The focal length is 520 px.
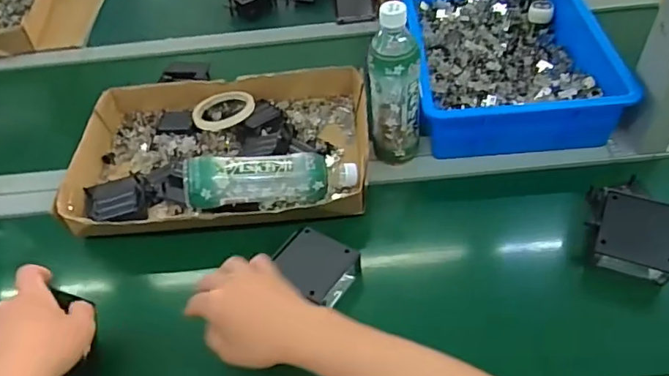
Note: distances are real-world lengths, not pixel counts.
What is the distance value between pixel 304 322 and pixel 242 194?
0.792ft

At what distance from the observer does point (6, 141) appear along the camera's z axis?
141.8 centimetres

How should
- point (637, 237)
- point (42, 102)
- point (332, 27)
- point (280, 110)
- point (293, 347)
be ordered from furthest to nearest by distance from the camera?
1. point (42, 102)
2. point (332, 27)
3. point (280, 110)
4. point (637, 237)
5. point (293, 347)

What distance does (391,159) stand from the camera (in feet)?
2.431

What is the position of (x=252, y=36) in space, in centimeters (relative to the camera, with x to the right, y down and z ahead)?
(-16.3, -30.0, 106.8)

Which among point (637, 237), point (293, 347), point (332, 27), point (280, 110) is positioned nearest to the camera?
point (293, 347)

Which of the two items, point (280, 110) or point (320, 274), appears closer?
point (320, 274)

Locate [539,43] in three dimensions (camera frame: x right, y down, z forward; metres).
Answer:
(0.345, -0.241, 0.883)

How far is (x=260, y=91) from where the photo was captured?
85.1 centimetres

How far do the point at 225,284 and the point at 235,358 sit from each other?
6.9 centimetres

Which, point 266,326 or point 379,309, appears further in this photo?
point 379,309

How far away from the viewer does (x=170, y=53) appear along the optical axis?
1.079m

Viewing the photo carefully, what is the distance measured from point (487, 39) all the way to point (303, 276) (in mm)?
563

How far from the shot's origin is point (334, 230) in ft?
2.322

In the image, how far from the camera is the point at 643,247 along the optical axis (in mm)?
565

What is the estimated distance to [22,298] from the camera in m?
0.477

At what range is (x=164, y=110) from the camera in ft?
2.830

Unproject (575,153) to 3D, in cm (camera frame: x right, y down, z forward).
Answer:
(34.7, -4.8, 74.2)

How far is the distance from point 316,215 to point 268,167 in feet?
0.278

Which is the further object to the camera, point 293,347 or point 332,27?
point 332,27

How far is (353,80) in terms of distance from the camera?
33.62 inches

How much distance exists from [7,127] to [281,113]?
38.31 inches

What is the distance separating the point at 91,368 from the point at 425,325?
0.383m
